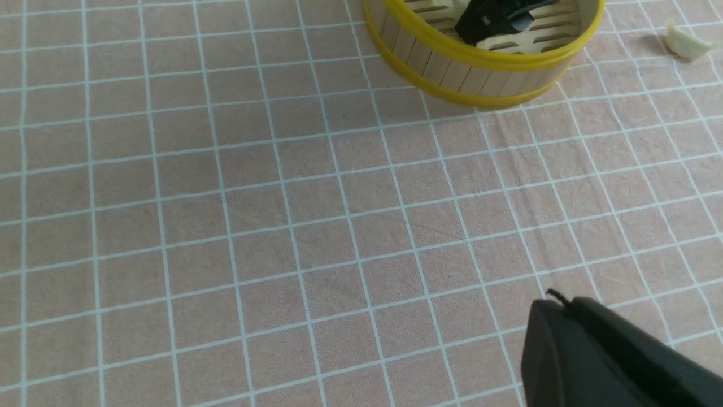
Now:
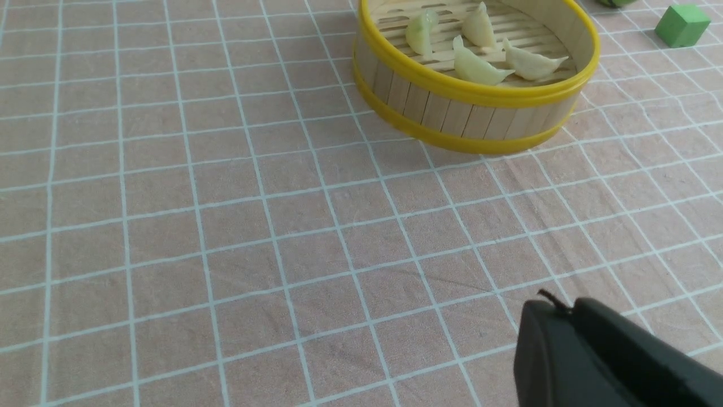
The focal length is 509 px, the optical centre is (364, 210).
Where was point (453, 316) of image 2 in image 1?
[428, 260]
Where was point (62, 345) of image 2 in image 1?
[108, 264]
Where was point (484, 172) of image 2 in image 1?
[475, 126]
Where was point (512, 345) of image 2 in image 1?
[473, 286]
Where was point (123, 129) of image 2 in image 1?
[148, 65]
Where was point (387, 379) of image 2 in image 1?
[368, 307]
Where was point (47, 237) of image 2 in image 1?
[88, 168]
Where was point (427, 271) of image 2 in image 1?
[411, 218]
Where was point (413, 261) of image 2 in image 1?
[400, 209]
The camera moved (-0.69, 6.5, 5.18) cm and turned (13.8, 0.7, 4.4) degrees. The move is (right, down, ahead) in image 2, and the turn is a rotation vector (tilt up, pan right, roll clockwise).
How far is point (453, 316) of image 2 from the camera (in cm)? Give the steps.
Same point in image 1: (428, 260)
Lens distortion: small
Corrected for the turn = (428, 260) rotated by (-13.8, -0.7, -4.4) degrees = (434, 384)
Disparity in y = 384 - 316 = 68 px
Pixels from centre = 384 - 210 = 174 px
Depth = (focal length * move down - pixels from centre * move ahead) / disparity = (509 * 6.5 - 174 * 5.18) / 68 = (3308.5 - 901.32) / 68 = 2407.18 / 68 = 35.4 cm
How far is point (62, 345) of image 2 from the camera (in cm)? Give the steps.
Same point in image 1: (108, 264)
Lens distortion: small
Corrected for the turn = (108, 264) rotated by (-13.8, -0.7, -4.4) degrees = (94, 416)
Disparity in y = 416 - 345 = 71 px
Pixels from centre = 416 - 210 = 206 px
Depth = (focal length * move down - pixels from centre * move ahead) / disparity = (509 * 6.5 - 206 * 5.18) / 71 = (3308.5 - 1067.08) / 71 = 2241.42 / 71 = 31.6 cm
